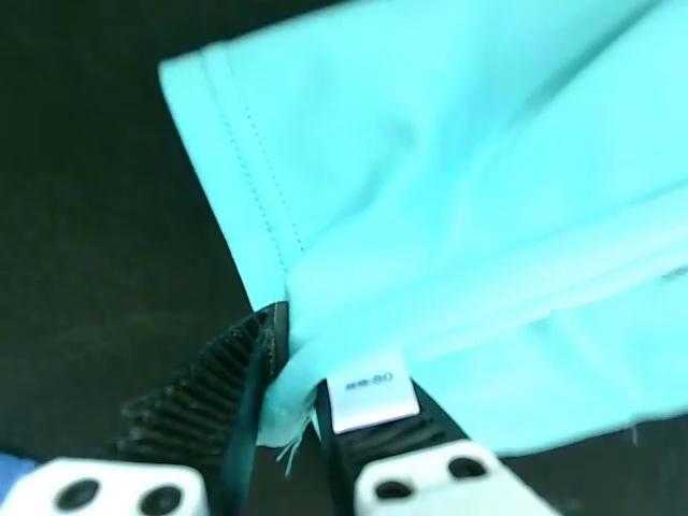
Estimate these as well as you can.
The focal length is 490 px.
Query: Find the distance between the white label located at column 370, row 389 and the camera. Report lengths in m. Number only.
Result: 0.097
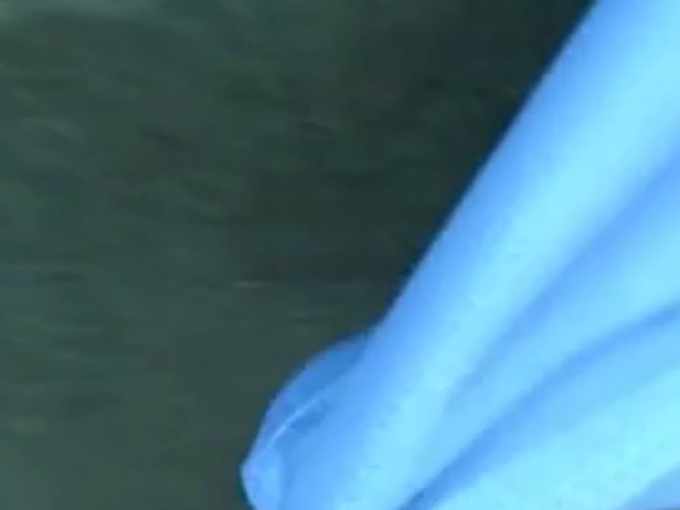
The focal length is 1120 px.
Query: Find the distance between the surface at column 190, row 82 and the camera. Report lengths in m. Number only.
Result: 0.147
